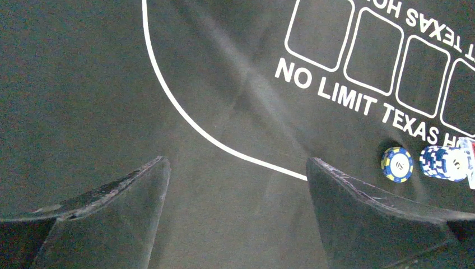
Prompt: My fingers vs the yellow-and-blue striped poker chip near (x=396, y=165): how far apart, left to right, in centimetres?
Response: 18.9 centimetres to the right

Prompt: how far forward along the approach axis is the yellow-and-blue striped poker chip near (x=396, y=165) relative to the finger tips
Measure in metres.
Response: Around 0.070 metres

